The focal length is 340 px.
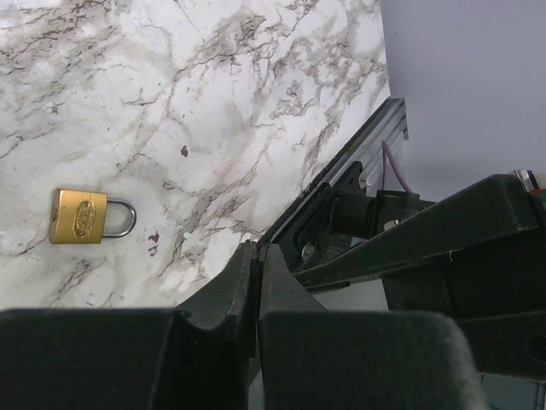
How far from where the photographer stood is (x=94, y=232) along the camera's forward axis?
233mm

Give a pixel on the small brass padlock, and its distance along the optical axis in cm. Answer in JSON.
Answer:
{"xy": [89, 214], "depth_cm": 22.9}

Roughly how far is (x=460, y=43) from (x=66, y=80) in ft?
1.897

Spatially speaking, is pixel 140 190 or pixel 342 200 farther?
pixel 342 200

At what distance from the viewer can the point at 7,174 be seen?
200 mm

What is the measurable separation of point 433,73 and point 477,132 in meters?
0.138

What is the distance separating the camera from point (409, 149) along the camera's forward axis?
0.714 metres

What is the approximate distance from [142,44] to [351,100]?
343 millimetres

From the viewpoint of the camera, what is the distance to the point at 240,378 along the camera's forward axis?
0.068 meters

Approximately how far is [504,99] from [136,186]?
0.599 metres

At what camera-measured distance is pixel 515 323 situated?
10.8cm

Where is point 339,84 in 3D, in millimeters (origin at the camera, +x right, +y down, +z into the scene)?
(92, -179, 482)

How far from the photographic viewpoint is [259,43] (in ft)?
1.134

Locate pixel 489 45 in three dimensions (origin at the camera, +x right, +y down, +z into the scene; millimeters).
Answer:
(338, -259, 524)

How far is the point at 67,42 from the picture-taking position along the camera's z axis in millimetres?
213

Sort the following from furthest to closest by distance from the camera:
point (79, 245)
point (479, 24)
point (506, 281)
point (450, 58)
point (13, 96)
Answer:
point (450, 58) > point (479, 24) > point (79, 245) > point (13, 96) > point (506, 281)

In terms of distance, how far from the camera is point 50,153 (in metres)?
0.215

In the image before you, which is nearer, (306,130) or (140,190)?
(140,190)
